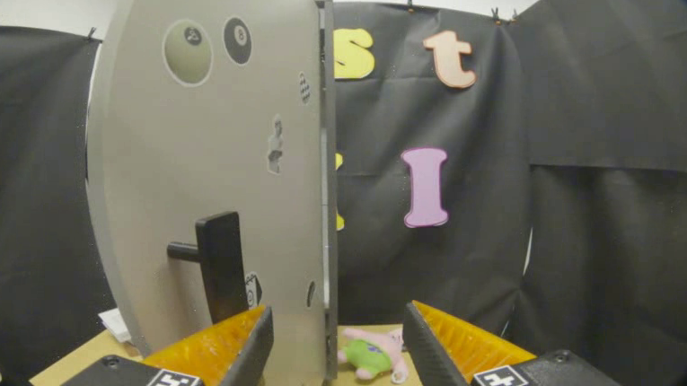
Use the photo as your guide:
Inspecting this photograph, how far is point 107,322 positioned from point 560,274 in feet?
4.823

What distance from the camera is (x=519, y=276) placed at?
3.061ft

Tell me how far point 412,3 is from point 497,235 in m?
1.118

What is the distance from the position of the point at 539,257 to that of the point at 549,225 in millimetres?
141

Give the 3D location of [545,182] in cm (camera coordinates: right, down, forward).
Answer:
(72.9, -4.4, 85.1)

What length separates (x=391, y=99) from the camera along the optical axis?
0.954 meters

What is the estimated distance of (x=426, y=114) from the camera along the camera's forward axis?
3.120 ft

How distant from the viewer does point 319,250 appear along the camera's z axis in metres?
0.435

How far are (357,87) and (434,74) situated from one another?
29.1 centimetres

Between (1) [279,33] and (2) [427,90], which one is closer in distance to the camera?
(1) [279,33]

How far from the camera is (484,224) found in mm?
956

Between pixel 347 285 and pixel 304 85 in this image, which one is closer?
pixel 304 85

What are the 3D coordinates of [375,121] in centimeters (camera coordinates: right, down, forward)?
(11.3, -28.0, 96.3)

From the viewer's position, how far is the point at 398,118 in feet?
3.140

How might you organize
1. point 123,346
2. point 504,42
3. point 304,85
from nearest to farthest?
point 304,85
point 123,346
point 504,42

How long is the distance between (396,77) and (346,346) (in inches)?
39.01

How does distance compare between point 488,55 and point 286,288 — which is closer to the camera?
point 286,288

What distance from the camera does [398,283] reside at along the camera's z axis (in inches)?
39.08

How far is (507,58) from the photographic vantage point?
90.8 cm

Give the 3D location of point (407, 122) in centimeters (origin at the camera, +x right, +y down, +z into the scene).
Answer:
(22.2, -27.8, 95.6)

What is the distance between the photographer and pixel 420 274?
0.986 metres

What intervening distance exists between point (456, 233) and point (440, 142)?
373 mm

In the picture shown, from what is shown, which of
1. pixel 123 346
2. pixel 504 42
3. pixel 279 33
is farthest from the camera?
pixel 504 42
